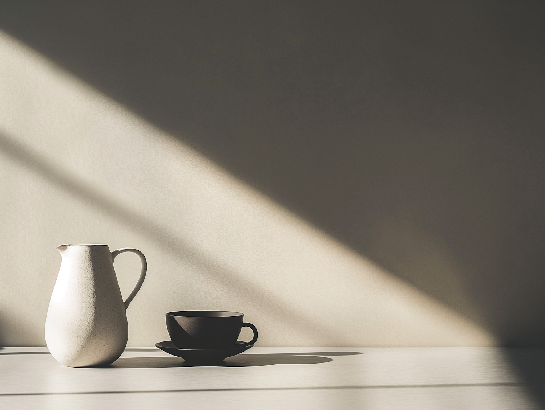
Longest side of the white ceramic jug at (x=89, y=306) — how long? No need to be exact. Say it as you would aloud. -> Sixteen centimetres.
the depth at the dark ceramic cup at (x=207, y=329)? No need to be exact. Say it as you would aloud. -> One hundred five centimetres.
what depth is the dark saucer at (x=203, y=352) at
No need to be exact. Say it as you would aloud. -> One hundred four centimetres.
